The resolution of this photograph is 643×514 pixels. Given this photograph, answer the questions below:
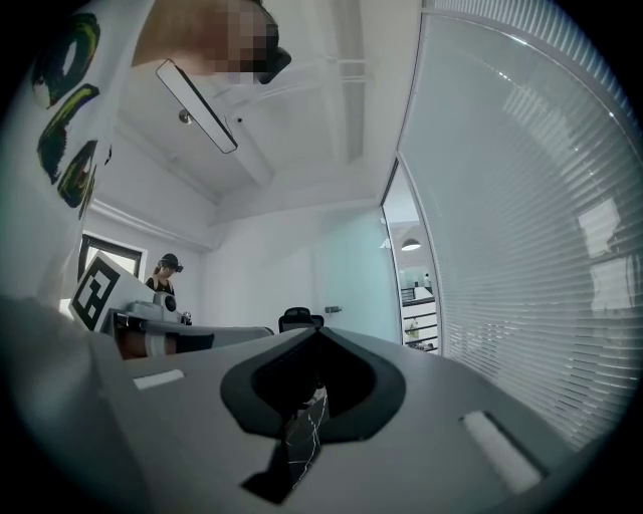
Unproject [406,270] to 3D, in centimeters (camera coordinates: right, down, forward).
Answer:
(140.6, 30.2, 224.2)

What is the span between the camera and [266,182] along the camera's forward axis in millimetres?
2733

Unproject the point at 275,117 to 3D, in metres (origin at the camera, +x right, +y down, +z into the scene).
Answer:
(-0.667, -2.030, 1.776)

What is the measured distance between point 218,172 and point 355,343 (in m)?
3.435

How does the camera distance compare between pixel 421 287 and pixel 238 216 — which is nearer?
pixel 421 287

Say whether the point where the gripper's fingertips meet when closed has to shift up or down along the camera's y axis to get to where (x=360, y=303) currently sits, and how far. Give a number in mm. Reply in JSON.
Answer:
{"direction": "down", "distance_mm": 620}

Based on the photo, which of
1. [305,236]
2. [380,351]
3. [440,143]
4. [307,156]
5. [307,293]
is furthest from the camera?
[307,156]

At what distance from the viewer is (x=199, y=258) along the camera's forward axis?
2.565m

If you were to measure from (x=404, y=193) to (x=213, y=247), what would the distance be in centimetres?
336.3

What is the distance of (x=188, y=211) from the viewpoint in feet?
7.370

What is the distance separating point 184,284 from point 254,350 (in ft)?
10.571

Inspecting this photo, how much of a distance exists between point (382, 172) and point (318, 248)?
52.44 inches

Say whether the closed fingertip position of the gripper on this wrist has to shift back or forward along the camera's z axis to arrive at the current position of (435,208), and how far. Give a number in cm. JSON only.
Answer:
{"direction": "forward", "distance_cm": 74.4}

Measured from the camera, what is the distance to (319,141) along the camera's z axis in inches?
89.91

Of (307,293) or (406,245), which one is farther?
(406,245)

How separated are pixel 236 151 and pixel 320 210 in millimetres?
1632

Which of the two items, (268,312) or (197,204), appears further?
(197,204)

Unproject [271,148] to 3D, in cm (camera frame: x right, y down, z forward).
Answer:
(-84.9, -183.7, 227.8)

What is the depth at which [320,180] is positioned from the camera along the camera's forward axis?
254.4 cm

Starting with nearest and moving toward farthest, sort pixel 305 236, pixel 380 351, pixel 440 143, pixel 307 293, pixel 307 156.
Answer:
pixel 380 351
pixel 440 143
pixel 307 293
pixel 305 236
pixel 307 156

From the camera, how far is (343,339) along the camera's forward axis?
8.7cm

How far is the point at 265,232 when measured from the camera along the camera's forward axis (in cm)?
242.0

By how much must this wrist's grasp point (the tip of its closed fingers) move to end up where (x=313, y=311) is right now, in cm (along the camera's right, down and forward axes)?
(-7.4, 74.9, 182.9)

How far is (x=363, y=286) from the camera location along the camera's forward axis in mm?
1914

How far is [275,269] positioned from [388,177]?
6.430ft

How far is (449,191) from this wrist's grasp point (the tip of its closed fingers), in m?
1.025

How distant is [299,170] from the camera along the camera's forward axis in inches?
106.49
